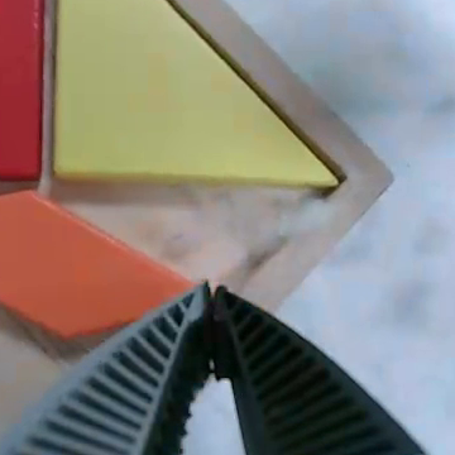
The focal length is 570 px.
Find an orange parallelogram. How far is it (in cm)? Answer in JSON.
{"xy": [30, 259], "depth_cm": 12.8}
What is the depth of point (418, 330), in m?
0.150
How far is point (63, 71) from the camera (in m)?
0.133
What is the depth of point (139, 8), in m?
0.138
